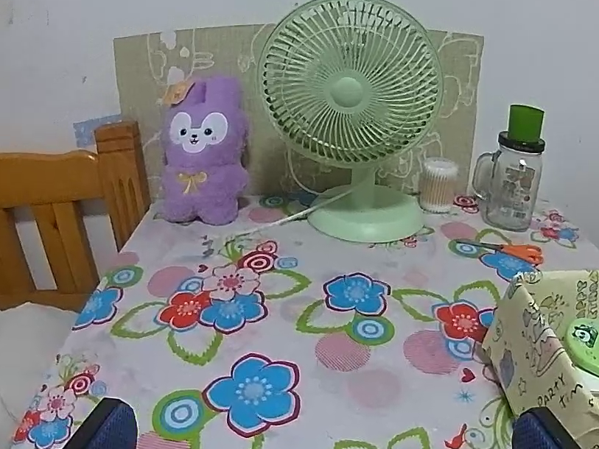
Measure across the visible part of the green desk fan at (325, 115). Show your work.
Physical size ≈ 19.6 cm
Edge pixels: (267, 113), (432, 121)
Apparent size = √((432 − 267)² + (121 − 113)²) = 165 px
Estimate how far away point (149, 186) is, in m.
0.727
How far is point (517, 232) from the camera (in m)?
0.648
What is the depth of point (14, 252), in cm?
75.2
